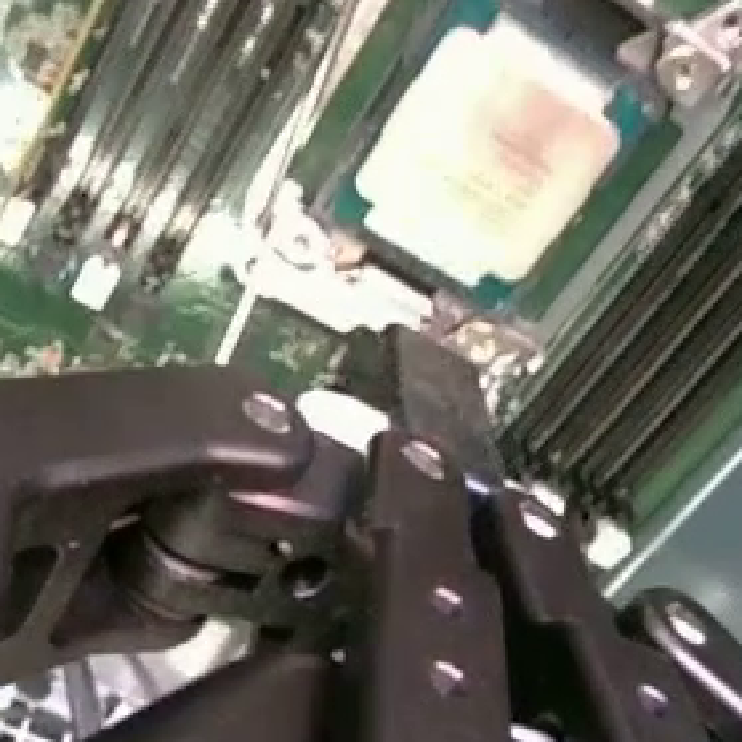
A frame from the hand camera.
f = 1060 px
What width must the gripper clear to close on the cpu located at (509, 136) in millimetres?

Approximately 44 millimeters.

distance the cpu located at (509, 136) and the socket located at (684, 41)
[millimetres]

Approximately 38 millimeters.

